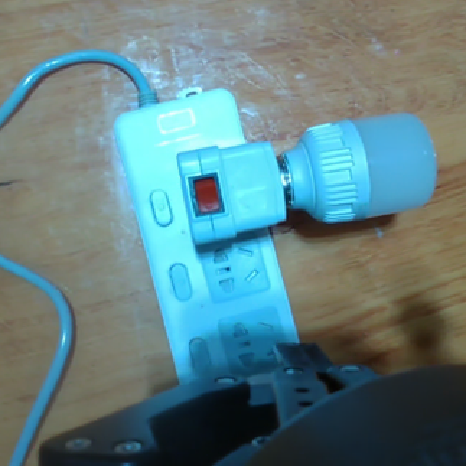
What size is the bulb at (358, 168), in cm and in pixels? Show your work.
Real size ≈ 7.1 cm
Edges: (282, 182), (434, 155)
Size in pixels = √((434 - 282)² + (182 - 155)²) = 154 px
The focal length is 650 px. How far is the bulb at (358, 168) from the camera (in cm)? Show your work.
Depth = focal length · real size / size in pixels = 650 · 7.1 / 154 = 30.0 cm
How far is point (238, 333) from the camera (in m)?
0.35
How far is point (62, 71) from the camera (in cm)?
39.4
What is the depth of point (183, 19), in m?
0.40
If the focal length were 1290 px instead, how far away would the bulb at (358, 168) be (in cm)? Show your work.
Depth = focal length · real size / size in pixels = 1290 · 7.1 / 154 = 59.5 cm
